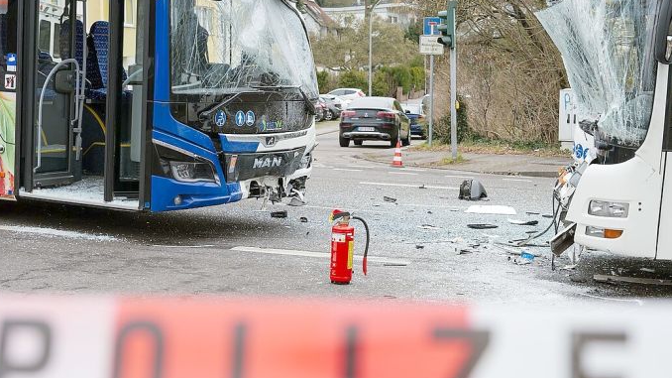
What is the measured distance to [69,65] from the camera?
33.0ft

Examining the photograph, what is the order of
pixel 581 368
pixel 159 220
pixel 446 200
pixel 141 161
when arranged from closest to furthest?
pixel 581 368
pixel 141 161
pixel 159 220
pixel 446 200

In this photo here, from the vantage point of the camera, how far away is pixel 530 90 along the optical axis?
2442 centimetres

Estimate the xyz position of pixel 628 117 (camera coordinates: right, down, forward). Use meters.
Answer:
(2.32, -0.57, 7.80)

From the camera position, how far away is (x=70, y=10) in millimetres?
10074

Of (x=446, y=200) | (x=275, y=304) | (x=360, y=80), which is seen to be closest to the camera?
(x=275, y=304)

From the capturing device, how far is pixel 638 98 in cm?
774

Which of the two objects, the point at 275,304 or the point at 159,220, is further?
the point at 159,220

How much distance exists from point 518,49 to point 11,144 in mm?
16873

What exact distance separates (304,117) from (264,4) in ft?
4.17

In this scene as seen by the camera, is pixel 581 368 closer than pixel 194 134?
Yes

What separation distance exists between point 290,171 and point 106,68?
90.2 inches

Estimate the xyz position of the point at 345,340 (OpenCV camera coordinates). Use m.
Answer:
(0.05, 0.80, 5.19)

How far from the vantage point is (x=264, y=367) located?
190 inches

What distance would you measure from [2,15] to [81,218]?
2393 mm

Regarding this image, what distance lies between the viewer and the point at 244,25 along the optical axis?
9.65 m

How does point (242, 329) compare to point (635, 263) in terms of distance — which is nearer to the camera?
point (242, 329)

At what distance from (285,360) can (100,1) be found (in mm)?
6091

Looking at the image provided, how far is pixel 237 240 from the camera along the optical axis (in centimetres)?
999

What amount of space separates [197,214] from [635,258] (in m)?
5.05

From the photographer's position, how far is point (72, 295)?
7195 millimetres

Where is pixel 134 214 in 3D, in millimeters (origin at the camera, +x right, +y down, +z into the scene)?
(-2352, 301, 11518)

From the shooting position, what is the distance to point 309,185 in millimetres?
15437
